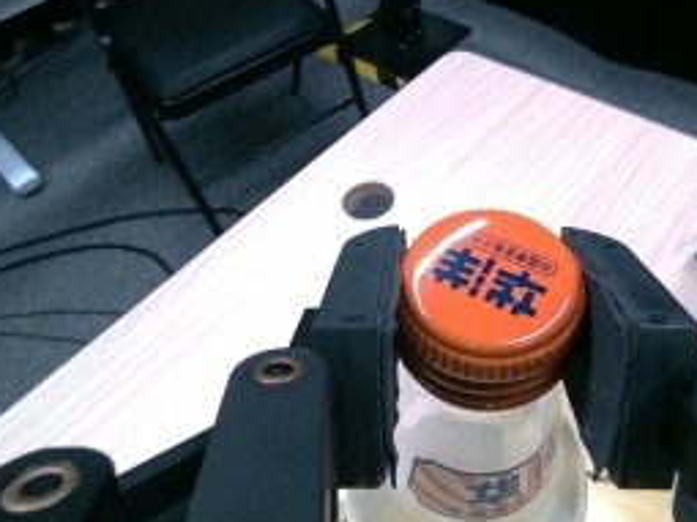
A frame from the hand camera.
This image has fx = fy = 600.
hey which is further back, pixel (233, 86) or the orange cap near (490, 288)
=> Pixel (233, 86).
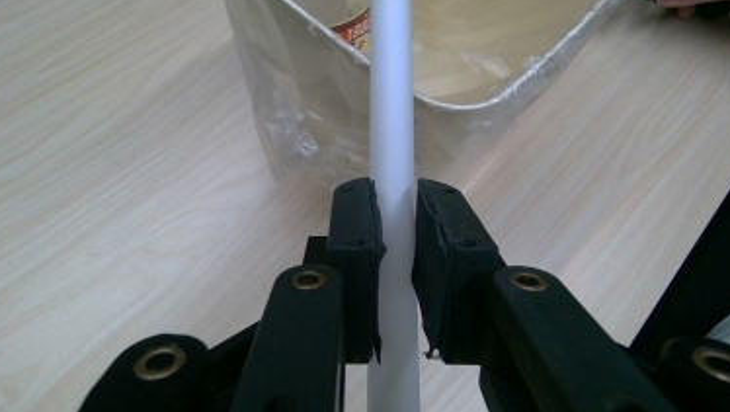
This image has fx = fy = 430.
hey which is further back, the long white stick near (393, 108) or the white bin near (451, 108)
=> The white bin.
